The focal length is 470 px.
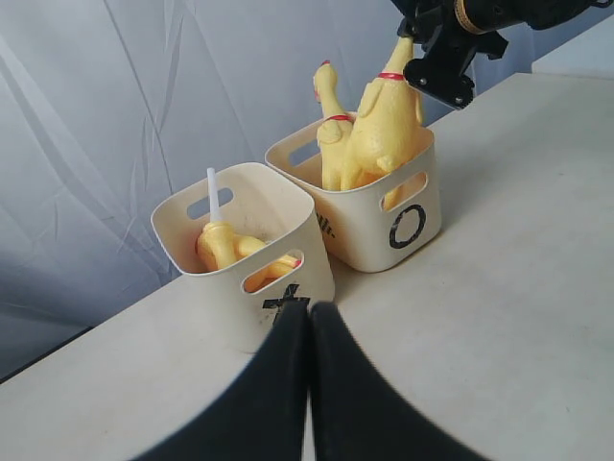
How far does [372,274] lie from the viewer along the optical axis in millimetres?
649

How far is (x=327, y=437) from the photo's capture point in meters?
0.068

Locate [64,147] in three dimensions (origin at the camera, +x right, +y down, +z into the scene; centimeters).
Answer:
(-38.8, -9.9, 76.8)

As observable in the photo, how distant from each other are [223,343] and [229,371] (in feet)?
0.171

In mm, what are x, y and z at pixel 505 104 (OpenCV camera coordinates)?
(404, -212, 966)

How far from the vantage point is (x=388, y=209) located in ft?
1.985

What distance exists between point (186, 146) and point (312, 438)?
0.808 metres

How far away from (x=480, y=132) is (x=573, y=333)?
1.640ft

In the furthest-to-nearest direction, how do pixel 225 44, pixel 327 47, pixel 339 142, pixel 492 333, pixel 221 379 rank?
pixel 327 47 → pixel 225 44 → pixel 339 142 → pixel 221 379 → pixel 492 333

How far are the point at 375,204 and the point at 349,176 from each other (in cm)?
6.2

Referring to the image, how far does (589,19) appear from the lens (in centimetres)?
119.1

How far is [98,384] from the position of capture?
630 mm

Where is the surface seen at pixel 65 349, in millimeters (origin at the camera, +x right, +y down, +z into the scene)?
(-360, 210, 716)

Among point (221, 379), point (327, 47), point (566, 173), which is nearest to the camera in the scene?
point (221, 379)

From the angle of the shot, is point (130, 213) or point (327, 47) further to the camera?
point (327, 47)

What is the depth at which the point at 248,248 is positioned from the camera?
64.0cm

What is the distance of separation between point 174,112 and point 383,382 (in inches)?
32.00

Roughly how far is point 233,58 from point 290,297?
0.485m

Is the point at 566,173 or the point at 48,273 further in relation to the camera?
the point at 48,273

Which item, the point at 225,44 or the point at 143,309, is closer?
the point at 143,309

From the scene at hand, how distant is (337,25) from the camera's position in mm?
923

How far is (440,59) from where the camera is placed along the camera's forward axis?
468 millimetres

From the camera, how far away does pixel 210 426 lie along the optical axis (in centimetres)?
6.5
